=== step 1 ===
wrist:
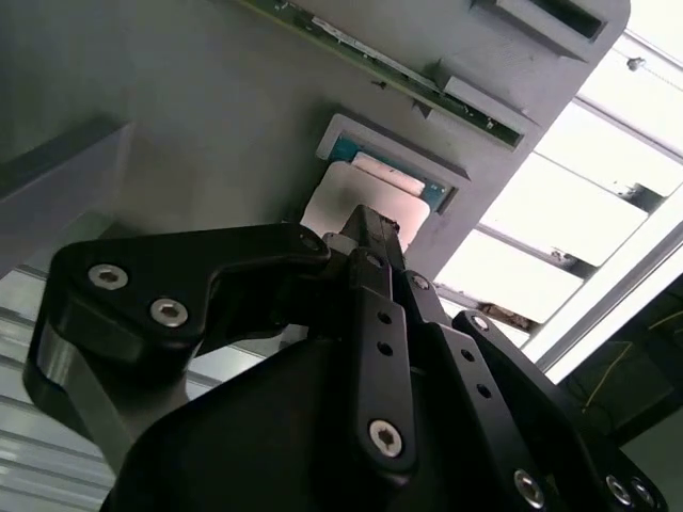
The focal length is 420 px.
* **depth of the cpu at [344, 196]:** 16 centimetres
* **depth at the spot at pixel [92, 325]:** 7 centimetres
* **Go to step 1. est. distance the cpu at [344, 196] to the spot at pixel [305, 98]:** 4 centimetres
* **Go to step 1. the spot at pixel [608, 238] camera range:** 19 centimetres
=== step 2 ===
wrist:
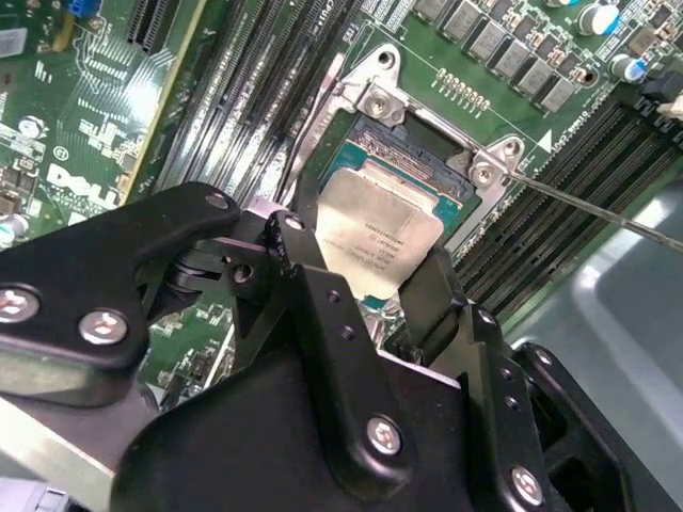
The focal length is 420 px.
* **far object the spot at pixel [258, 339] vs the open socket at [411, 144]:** the open socket at [411, 144]
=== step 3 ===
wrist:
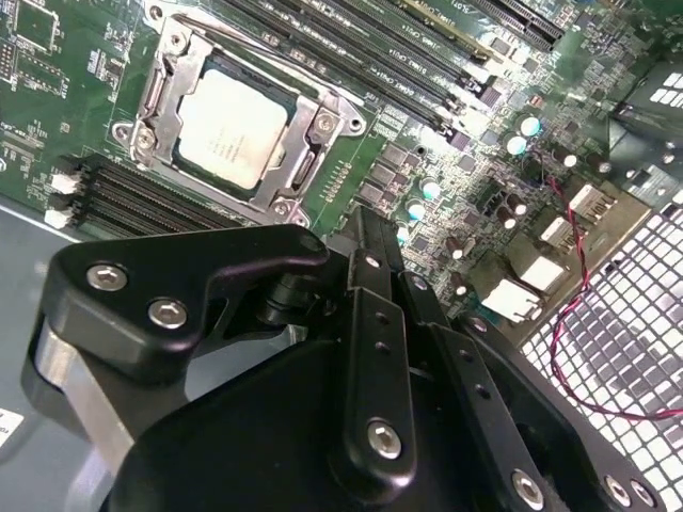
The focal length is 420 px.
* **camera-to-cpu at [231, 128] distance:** 19 centimetres
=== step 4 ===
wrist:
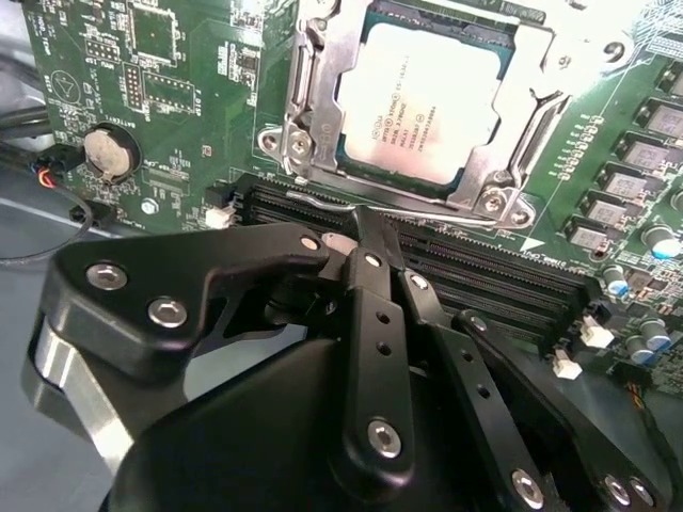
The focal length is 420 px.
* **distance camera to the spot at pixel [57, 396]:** 8 centimetres
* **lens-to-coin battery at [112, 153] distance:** 17 centimetres
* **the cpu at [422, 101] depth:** 13 centimetres
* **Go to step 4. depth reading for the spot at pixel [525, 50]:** 12 centimetres
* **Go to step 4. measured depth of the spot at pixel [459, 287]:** 17 centimetres
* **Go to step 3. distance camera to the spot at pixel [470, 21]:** 17 centimetres
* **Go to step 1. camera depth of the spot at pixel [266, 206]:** 18 centimetres
